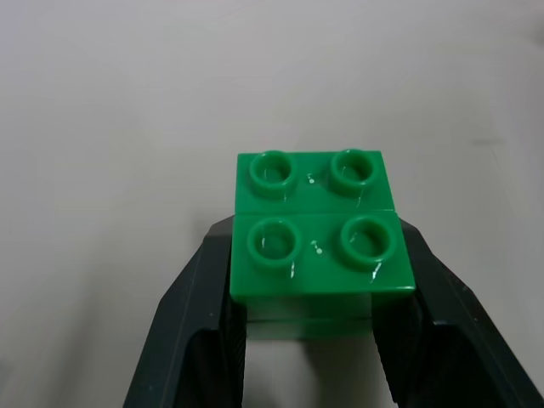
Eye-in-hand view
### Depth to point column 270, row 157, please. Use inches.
3.0 in

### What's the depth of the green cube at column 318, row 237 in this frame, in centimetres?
6.8 cm

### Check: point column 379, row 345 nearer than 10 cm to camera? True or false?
True

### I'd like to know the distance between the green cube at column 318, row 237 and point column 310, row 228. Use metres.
0.003 m

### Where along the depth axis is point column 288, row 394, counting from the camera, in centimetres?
9.0 cm

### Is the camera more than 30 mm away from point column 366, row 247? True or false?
True

